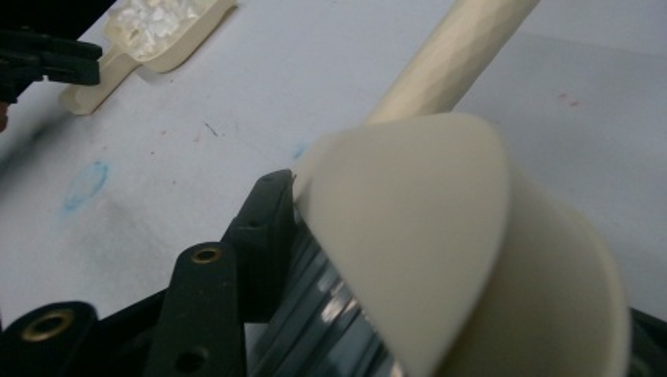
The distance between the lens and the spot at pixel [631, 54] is 0.153m.
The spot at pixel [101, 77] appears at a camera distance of 0.343m.
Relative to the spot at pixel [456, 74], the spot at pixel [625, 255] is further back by 0.025m.
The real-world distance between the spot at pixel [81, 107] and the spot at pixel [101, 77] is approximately 0.038m.
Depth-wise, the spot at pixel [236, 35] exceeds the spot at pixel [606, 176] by 0.166m.
